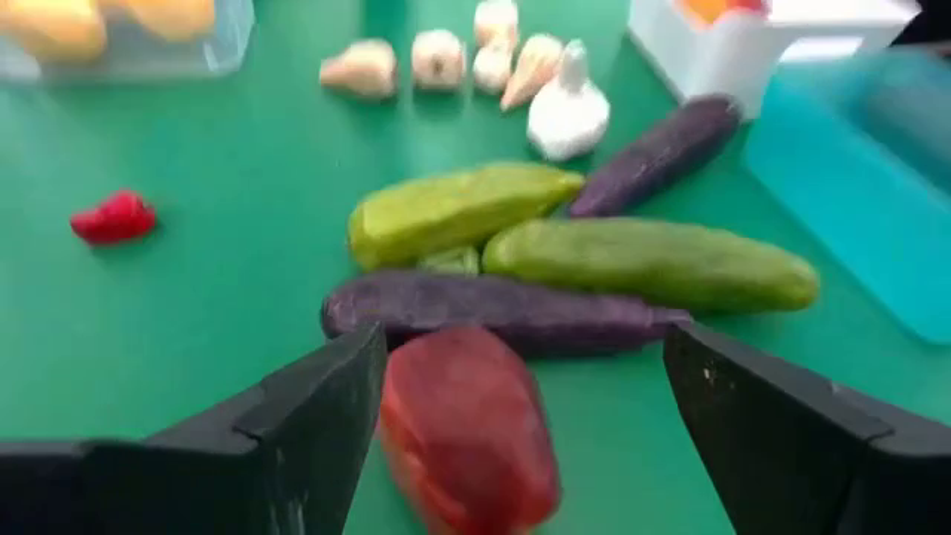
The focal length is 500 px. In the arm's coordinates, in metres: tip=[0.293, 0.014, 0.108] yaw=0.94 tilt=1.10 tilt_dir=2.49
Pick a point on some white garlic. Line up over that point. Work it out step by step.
White garlic: pixel (437, 45)
Spot straight below the gripper: (504, 456)
Offset right in the image ≈ -0.041 m
Offset up in the image ≈ 0.316 m
Image right, in the arm's axes = (cos(yaw), sin(yaw)) = (cos(0.94), sin(0.94)) = (0.590, 0.808)
Image up, in the arm's axes = (-sin(yaw), cos(yaw)) = (-0.808, 0.590)
Move = offset right × image right + offset up × image up = -0.041 × (0.590, 0.808) + 0.316 × (-0.808, 0.590) = (-0.280, 0.153) m
Target = tip + move = (0.293, 0.014) + (-0.280, 0.153) = (0.013, 0.167) m
Length of the move = √((-0.280)² + 0.153²) = 0.319 m
Lined up to begin with (within 0.02 m)? 0.319 ≥ 0.02, so no
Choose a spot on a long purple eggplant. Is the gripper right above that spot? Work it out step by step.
Long purple eggplant: pixel (685, 140)
Spot straight below the gripper: (504, 456)
Offset right in the image ≈ 0.120 m
Offset up in the image ≈ 0.202 m
Image right, in the arm's axes = (cos(yaw), sin(yaw)) = (cos(0.94), sin(0.94)) = (0.590, 0.808)
Image up, in the arm's axes = (-sin(yaw), cos(yaw)) = (-0.808, 0.590)
Move = offset right × image right + offset up × image up = 0.120 × (0.590, 0.808) + 0.202 × (-0.808, 0.590) = (-0.092, 0.216) m
Target = tip + move = (0.293, 0.014) + (-0.092, 0.216) = (0.201, 0.230) m
Length of the move = √((-0.092)² + 0.216²) = 0.235 m
Lined up (within 0.02 m)? 0.235 ≥ 0.02, so no
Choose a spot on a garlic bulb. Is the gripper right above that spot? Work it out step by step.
Garlic bulb: pixel (569, 112)
Spot straight below the gripper: (504, 456)
Offset right in the image ≈ 0.052 m
Offset up in the image ≈ 0.235 m
Image right, in the arm's axes = (cos(yaw), sin(yaw)) = (cos(0.94), sin(0.94)) = (0.590, 0.808)
Image up, in the arm's axes = (-sin(yaw), cos(yaw)) = (-0.808, 0.590)
Move = offset right × image right + offset up × image up = 0.052 × (0.590, 0.808) + 0.235 × (-0.808, 0.590) = (-0.159, 0.181) m
Target = tip + move = (0.293, 0.014) + (-0.159, 0.181) = (0.134, 0.195) m
Length of the move = √((-0.159)² + 0.181²) = 0.241 m
Lined up (within 0.02 m)? 0.241 ≥ 0.02, so no
